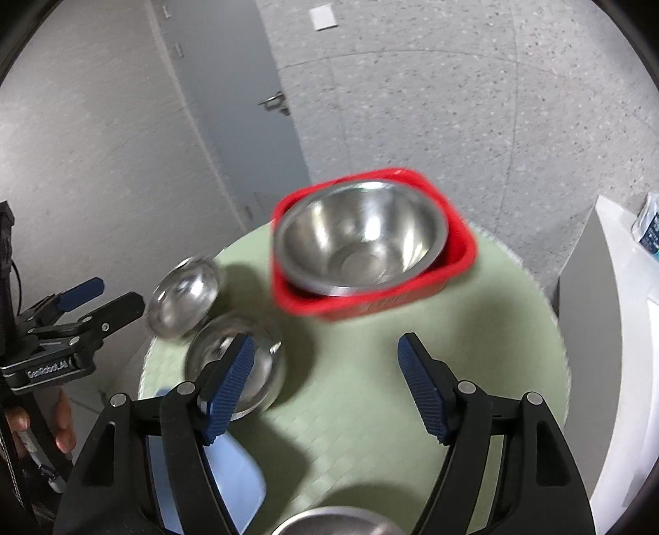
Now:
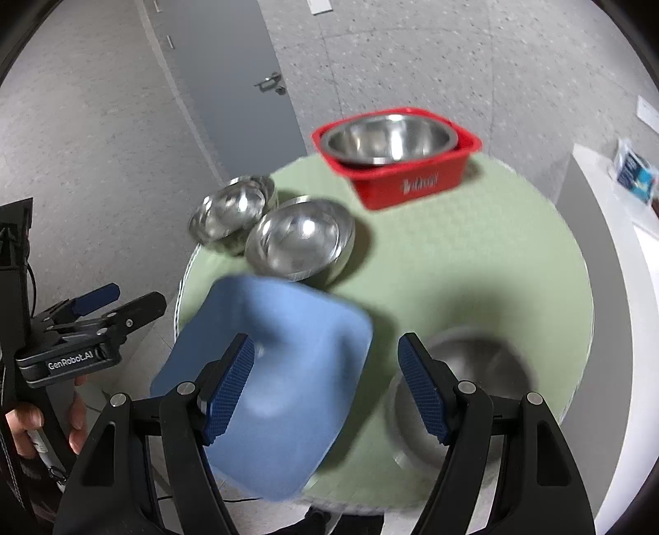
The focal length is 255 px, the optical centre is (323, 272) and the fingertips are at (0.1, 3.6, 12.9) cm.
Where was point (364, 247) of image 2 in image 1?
[305, 371]
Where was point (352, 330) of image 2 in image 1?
[245, 491]
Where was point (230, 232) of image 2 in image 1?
[184, 320]
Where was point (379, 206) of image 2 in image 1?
[332, 320]
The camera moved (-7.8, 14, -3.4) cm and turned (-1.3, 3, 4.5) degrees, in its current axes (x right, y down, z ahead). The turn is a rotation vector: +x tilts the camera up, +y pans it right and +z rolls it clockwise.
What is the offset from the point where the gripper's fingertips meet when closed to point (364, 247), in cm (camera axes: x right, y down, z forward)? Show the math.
Match in image 1: (305, 371)
Lens distortion: small
With the camera's turn undone = (305, 371) rotated by (1.3, -3, -4.5) degrees = (299, 366)
Parallax in y = 366 − 247 = 119 px
Pixels from centre = 366 − 272 = 94 px
Depth = (focal length × move down − pixels from centre × move ahead) ÷ parallax = (255 × 14 − 94 × (-3.4)) ÷ 119 = (3570 − (-319.6)) ÷ 119 = 3889.6 ÷ 119 = 32.7 cm
Right of the camera = (x − centre x) × depth ÷ focal length = (364 − 323) × 32.7 ÷ 255 = 5.3 cm
Down from the camera = (y − centre y) × depth ÷ focal length = (247 − 272) × 32.7 ÷ 255 = -3.2 cm
Offset = (right, down, depth) − fingertips = (5.3, -3.2, 32.7) − (0.1, 3.6, 12.9) = (5.2, -6.8, 19.8) cm
Would the fingertips close on that exact spot? no
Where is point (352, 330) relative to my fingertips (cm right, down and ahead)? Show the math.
Match in image 1: (245, 491)
Lens distortion: too large to triangulate
Depth ≈ 19.3 cm
Right of the camera ≈ 2.3 cm
Down from the camera ≈ 4.5 cm
Offset = (right, down, depth) − fingertips = (2.3, 4.5, 19.3) − (0.1, 3.6, 12.9) = (2.2, 0.9, 6.4) cm
Would the fingertips close on that exact spot? no
